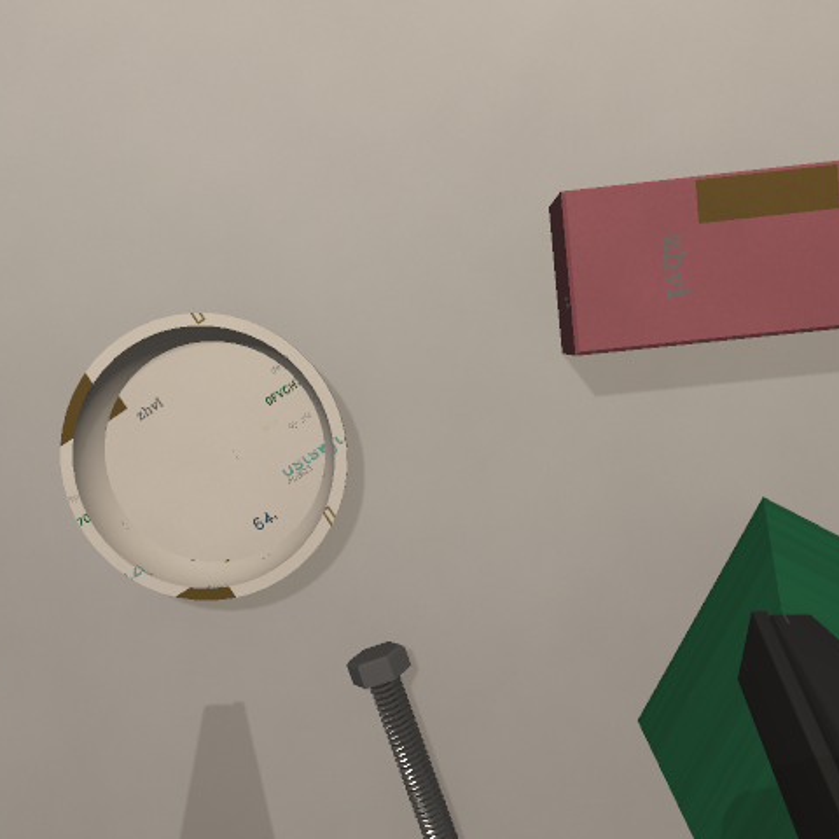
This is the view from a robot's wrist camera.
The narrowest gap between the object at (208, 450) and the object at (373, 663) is 26 mm.
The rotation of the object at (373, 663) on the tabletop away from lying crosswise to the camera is 71 degrees.
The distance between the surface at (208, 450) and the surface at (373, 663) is 62 mm.
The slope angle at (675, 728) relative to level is 90 degrees.
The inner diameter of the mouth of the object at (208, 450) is 59 mm.
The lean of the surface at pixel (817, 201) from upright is 90 degrees.
